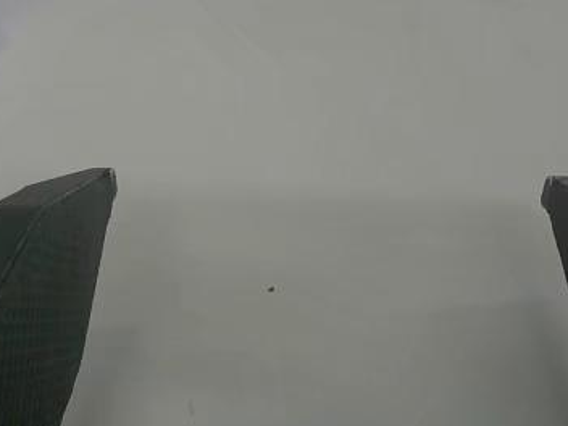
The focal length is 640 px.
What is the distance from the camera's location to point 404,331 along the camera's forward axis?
0.112m

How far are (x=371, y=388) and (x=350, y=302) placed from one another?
1.6cm

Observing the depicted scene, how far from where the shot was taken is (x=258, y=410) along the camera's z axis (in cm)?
10.8

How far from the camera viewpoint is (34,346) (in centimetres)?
7.1

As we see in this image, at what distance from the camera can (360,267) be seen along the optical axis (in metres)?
0.122

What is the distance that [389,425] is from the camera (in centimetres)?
10.3

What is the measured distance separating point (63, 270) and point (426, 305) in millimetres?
63

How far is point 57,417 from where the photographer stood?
0.078 m

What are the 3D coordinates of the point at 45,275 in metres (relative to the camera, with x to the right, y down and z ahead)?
(-0.027, 0.007, 0.074)

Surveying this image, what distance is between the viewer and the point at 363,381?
109 mm

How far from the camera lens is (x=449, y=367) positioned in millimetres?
106

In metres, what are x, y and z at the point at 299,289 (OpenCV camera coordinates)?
(0.003, 0.014, 0.121)

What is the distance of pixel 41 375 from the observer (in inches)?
2.87

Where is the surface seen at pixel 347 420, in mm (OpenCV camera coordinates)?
(10, 33, 105)
